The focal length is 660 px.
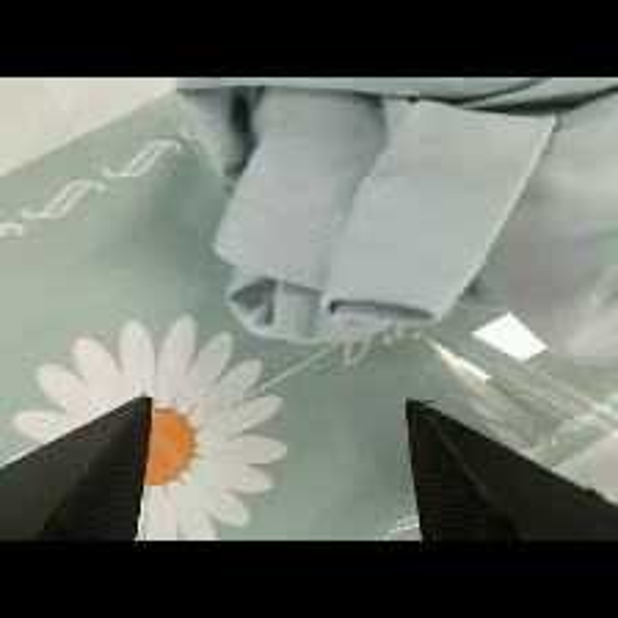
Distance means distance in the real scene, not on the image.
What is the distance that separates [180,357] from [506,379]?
0.165 m

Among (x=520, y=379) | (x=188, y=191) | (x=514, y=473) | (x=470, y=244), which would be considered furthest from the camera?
(x=520, y=379)

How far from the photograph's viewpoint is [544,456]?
357 millimetres

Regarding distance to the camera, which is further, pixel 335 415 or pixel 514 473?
pixel 335 415

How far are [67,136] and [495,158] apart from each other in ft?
0.534

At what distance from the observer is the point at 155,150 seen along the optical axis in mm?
266

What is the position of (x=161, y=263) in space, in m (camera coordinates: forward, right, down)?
(0.277, -0.053, -0.024)

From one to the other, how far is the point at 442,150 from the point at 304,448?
0.564ft

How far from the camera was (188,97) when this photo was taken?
0.260m

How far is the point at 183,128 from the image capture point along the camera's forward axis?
26.7 centimetres

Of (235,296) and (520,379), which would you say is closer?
(235,296)

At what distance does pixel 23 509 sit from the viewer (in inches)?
2.94

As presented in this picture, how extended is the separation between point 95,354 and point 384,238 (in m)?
0.144

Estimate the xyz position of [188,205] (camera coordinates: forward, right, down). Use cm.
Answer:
(27.4, -4.1, -4.7)

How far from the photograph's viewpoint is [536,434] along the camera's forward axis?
35.1cm

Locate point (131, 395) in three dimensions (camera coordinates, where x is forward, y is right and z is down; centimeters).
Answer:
(28.8, -6.8, 3.3)

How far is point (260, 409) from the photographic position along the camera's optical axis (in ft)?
1.004

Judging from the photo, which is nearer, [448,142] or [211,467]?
[448,142]

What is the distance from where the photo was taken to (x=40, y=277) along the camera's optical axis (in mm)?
266

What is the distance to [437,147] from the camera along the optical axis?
0.191 metres

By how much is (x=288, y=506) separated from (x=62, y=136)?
0.643 ft

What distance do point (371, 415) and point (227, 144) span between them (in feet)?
0.473

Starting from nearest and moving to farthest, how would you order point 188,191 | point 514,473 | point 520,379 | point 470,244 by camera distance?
1. point 514,473
2. point 470,244
3. point 188,191
4. point 520,379
